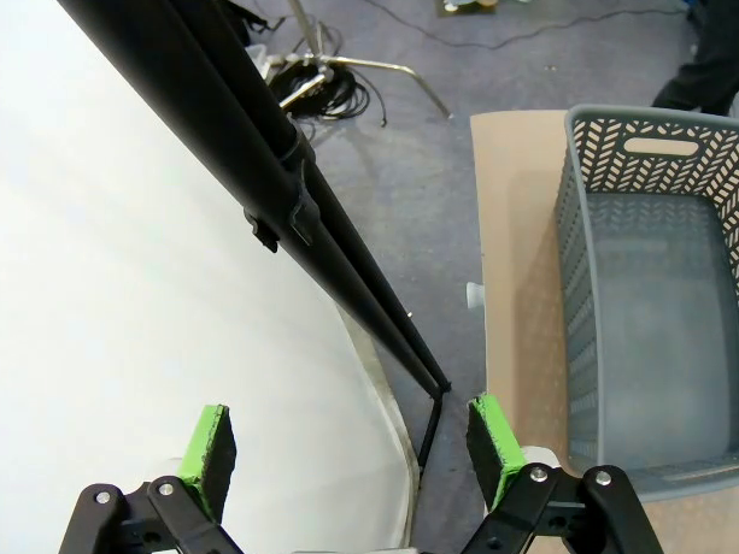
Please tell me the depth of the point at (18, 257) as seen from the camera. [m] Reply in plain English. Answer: The depth is 0.25m.
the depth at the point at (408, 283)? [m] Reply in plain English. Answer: 1.38m or so.
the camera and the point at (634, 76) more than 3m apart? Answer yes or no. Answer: no
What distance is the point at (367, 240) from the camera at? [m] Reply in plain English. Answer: It's roughly 1.46m from the lens.
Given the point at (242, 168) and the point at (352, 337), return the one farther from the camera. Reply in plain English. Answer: the point at (352, 337)
